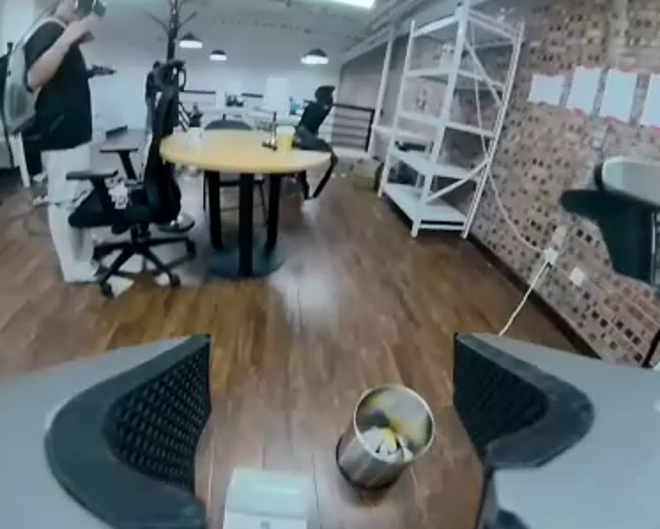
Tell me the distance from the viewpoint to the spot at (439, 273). 1.918 metres
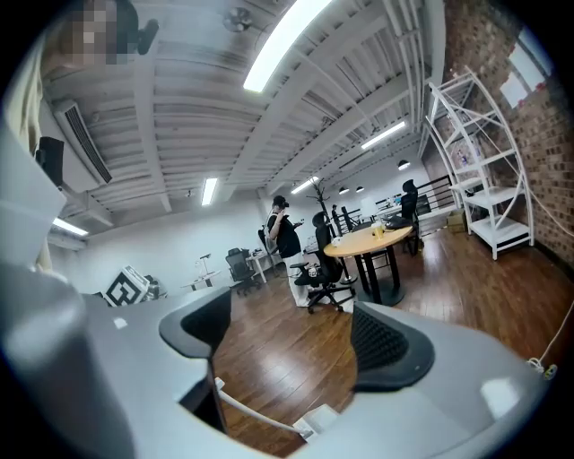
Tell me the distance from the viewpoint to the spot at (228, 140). 2.071 metres
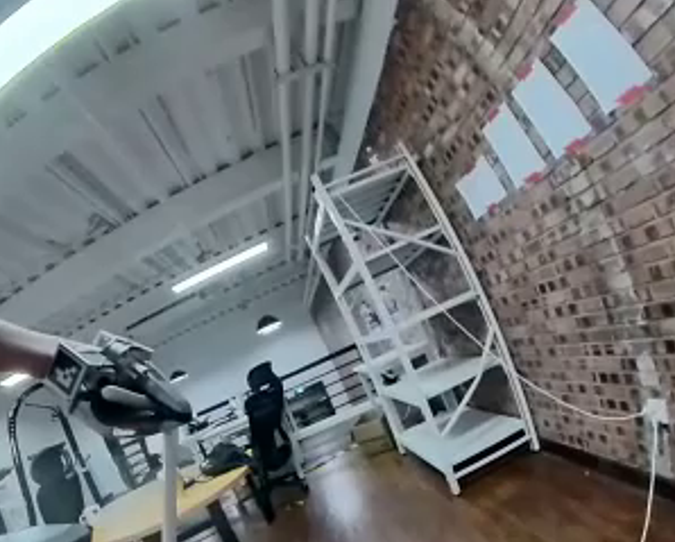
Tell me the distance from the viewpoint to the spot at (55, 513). 0.853 metres
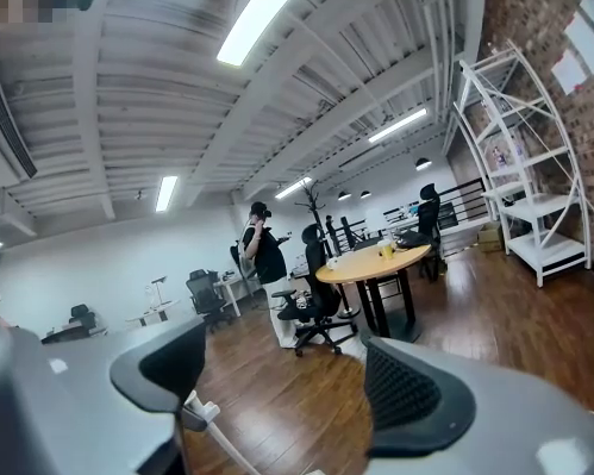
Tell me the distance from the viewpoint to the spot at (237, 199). 4.685 metres
